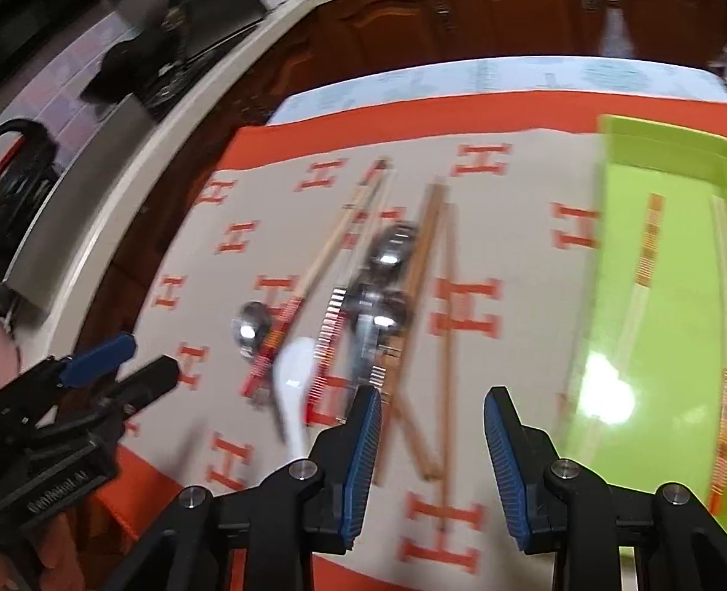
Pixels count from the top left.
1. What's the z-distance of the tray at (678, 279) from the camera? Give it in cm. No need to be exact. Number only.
19
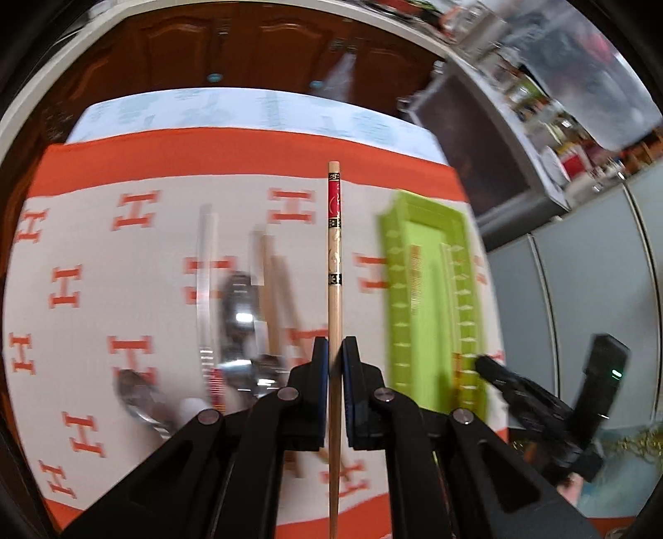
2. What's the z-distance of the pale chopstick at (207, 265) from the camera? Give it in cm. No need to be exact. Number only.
22
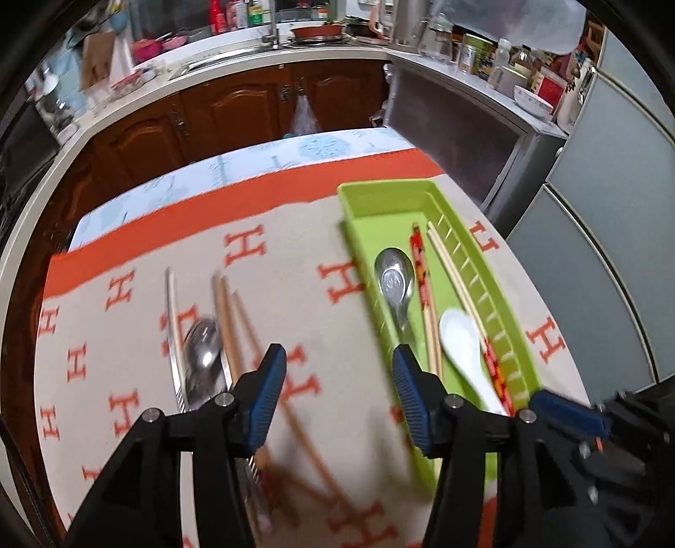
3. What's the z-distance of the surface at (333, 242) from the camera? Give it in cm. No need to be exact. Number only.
28
